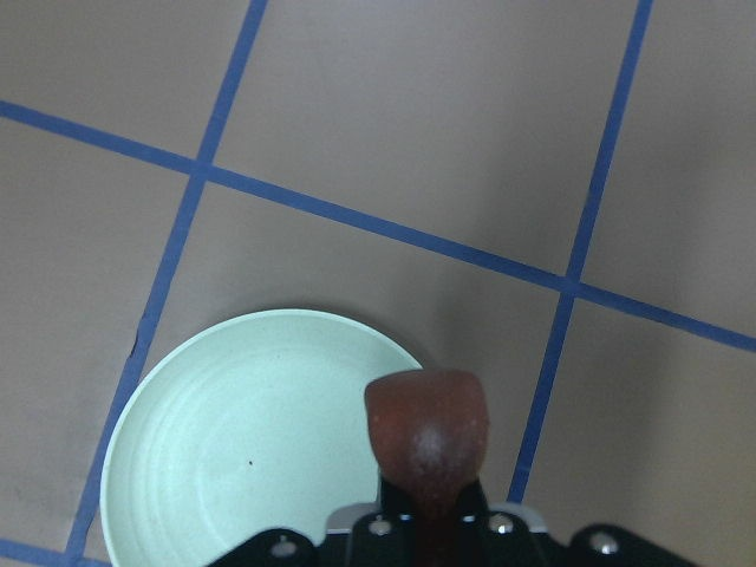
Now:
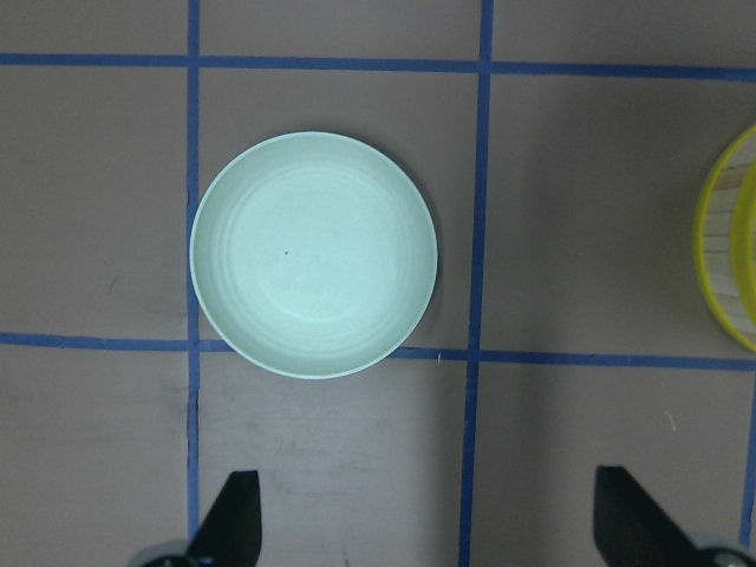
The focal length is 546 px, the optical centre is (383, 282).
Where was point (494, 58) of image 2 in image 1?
[583, 280]
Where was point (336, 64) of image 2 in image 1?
[388, 230]
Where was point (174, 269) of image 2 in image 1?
[78, 444]
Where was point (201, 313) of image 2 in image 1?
[97, 520]
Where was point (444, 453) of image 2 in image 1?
out of view
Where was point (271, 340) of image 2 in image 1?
out of view
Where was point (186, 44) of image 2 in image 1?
[198, 146]
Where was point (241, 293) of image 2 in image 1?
[167, 505]
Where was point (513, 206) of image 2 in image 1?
[567, 471]
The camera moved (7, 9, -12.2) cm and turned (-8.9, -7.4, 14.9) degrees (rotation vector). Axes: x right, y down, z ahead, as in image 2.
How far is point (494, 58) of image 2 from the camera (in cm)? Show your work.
Match in image 1: (583, 280)
Lens distortion: small
Without the rotation = (583, 280) rotated by (8.9, 7.4, -14.9) degrees = (653, 127)
Disparity in x = 653 - 494 = 159 px
Pixels from centre = 653 - 383 = 270 px
Depth = (focal length × move right - pixels from centre × move ahead) / disparity = (546 × 7 - 270 × (-12.2)) / 159 = (3822 - (-3294)) / 159 = 7116 / 159 = 44.8 cm
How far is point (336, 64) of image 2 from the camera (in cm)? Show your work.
Match in image 1: (388, 230)
Lens distortion: small
Without the rotation = (388, 230) rotated by (8.9, 7.4, -14.9) degrees = (434, 134)
Disparity in x = 434 - 336 = 98 px
Pixels from centre = 434 - 383 = 51 px
Depth = (focal length × move right - pixels from centre × move ahead) / disparity = (546 × 7 - 51 × (-12.2)) / 98 = (3822 - (-622.2)) / 98 = 4444.2 / 98 = 45.3 cm
